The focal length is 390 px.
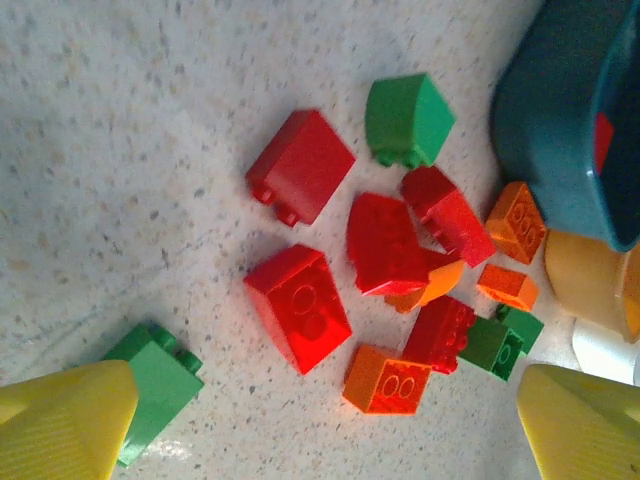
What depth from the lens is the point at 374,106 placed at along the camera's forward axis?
0.617 feet

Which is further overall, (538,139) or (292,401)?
(538,139)

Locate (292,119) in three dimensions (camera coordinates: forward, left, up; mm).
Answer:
(162, 11, 50)

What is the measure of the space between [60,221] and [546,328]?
434mm

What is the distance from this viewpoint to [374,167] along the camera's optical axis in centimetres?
20.4

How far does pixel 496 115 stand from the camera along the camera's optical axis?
0.252 metres

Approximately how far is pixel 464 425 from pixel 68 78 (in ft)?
1.179

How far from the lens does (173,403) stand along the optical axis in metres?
0.144

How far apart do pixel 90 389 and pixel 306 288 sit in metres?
0.096

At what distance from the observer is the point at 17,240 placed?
0.118m

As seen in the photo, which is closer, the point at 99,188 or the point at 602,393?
the point at 602,393

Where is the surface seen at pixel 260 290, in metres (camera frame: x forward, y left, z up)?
(0.152, 0.023, -0.020)

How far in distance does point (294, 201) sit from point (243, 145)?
0.100ft

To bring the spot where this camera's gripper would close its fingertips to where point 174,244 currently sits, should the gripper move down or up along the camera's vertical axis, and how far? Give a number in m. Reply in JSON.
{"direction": "up", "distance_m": 0.032}

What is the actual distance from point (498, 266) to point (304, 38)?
215 millimetres

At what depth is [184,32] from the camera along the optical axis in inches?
5.32

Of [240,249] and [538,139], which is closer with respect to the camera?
[240,249]

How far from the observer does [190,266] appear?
0.504 ft

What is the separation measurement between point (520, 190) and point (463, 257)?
0.075 metres

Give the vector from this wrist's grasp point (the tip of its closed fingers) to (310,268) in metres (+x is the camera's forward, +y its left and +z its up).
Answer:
(0.071, 0.005, 0.022)

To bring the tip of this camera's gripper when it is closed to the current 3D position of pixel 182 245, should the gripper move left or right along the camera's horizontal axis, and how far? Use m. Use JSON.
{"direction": "left", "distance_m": 0.054}

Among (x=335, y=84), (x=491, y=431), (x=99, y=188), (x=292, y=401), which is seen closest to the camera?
(x=99, y=188)

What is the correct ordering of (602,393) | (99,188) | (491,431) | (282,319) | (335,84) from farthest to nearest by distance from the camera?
1. (491,431)
2. (335,84)
3. (282,319)
4. (99,188)
5. (602,393)

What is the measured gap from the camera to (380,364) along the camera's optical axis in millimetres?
206

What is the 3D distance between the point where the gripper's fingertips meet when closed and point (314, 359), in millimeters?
82

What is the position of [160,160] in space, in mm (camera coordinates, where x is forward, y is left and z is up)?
(139, 57, 28)

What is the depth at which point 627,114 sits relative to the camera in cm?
34.2
